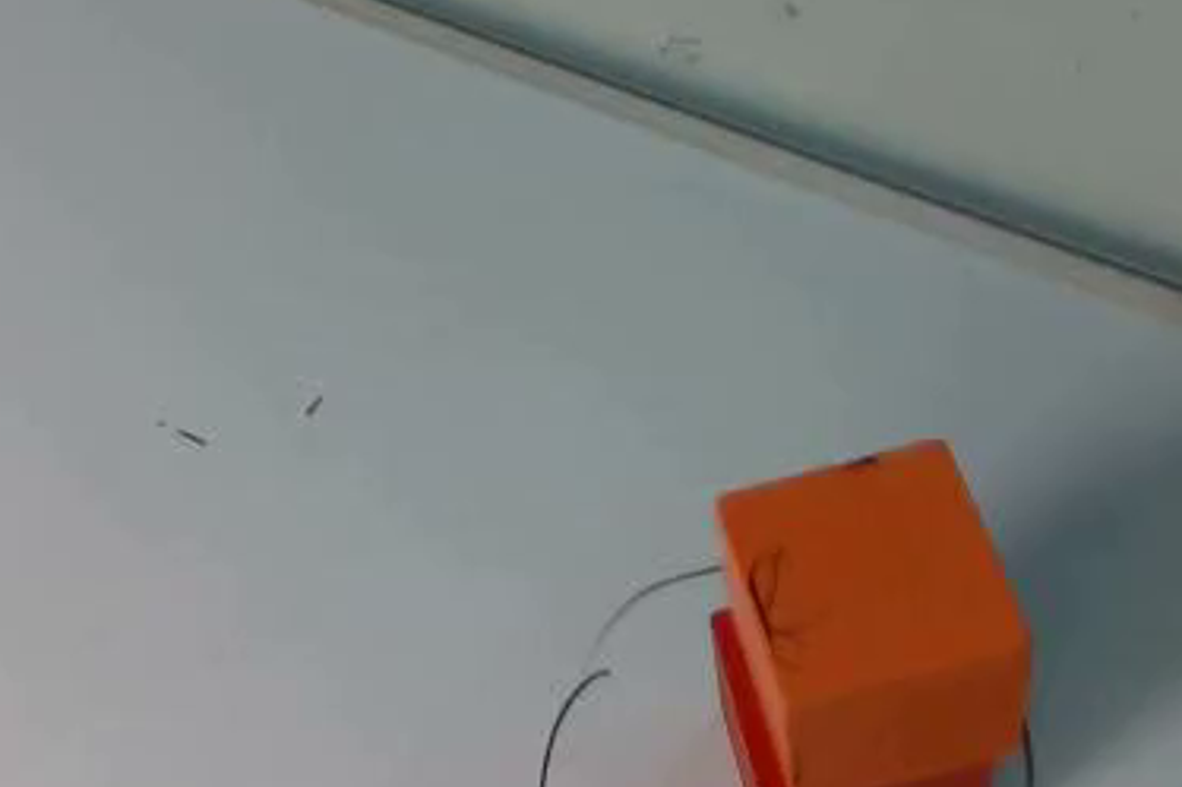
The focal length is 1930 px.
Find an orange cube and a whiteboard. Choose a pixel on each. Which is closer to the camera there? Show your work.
Orange cube: pixel (883, 630), depth ≈ 37.9 cm
Whiteboard: pixel (140, 384), depth ≈ 57.1 cm
Depths: 37.9 < 57.1
Closer: orange cube
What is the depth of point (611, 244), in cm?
57.8
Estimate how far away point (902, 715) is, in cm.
38.5
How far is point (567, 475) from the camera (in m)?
0.531
